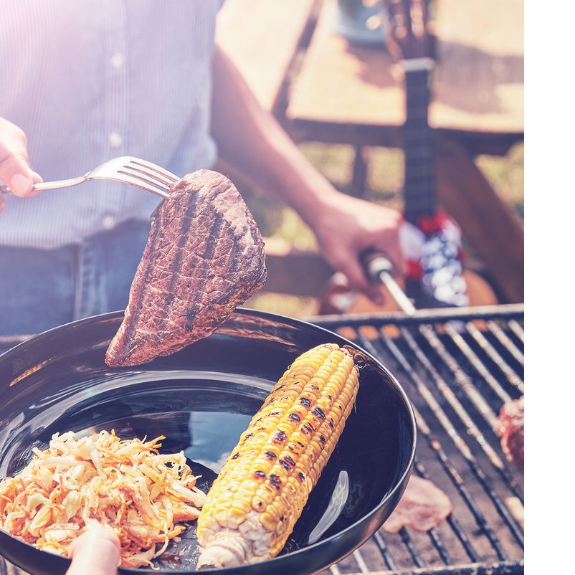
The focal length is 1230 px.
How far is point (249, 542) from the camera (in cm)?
79.3
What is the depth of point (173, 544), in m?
0.831
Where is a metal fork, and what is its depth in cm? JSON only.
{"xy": [119, 173], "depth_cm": 83.8}
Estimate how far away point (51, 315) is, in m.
1.144
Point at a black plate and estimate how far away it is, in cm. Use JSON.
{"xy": [193, 426], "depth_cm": 94.2}
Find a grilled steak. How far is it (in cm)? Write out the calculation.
Pixel: (190, 269)
Edges: (133, 364), (235, 188)
Size in the image = √((235 − 133)² + (364 − 188)²) = 203 px
Real size ≈ 13.6 cm
Depth = focal length × real size / size in the image = 1230 × 13.6 / 203 = 82.4 cm
